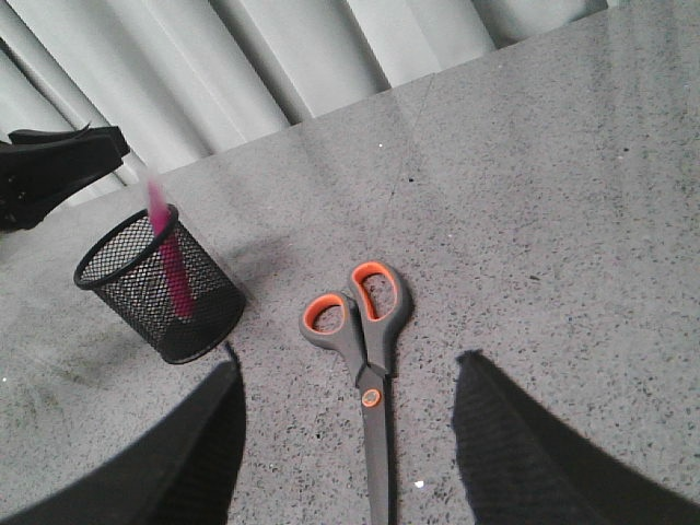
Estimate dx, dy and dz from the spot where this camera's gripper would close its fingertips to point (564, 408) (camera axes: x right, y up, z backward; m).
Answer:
(0.095, -0.040, -0.128)

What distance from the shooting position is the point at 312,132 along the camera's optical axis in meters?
0.67

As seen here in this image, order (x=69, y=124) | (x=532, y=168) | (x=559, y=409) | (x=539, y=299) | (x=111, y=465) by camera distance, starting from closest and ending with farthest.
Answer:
(x=111, y=465)
(x=559, y=409)
(x=539, y=299)
(x=532, y=168)
(x=69, y=124)

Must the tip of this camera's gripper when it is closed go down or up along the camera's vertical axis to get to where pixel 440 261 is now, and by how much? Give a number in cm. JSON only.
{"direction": "up", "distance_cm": 2.4}

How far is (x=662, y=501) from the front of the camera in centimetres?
6.3

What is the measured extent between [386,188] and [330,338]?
0.591 feet

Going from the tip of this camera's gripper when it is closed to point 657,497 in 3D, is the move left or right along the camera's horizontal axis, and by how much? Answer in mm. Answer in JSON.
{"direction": "right", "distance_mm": 36}

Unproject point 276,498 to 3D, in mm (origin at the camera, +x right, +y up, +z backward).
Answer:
(-41, -131, -285)

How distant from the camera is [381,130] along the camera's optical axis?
0.58 meters

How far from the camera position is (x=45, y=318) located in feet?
2.08

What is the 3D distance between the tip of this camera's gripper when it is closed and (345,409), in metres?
0.20

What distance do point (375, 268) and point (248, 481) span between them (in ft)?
0.52

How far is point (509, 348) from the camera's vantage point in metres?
0.28

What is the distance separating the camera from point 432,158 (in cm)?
48.2

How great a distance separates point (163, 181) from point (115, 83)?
15.1cm

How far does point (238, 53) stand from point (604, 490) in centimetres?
71.8

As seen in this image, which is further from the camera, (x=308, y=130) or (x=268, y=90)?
(x=268, y=90)

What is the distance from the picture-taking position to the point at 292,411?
32.7cm

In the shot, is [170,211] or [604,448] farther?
[170,211]

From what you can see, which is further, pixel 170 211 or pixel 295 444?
pixel 170 211

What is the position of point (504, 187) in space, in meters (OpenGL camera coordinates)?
(0.111, 0.047, -0.394)

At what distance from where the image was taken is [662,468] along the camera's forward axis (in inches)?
8.18

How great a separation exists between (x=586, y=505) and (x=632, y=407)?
0.20 meters

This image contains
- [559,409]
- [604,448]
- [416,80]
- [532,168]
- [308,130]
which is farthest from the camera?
[308,130]

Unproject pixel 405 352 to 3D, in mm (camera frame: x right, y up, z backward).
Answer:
(31, -61, -319)

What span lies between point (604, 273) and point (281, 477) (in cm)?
20.7

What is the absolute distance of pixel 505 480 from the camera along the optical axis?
84mm
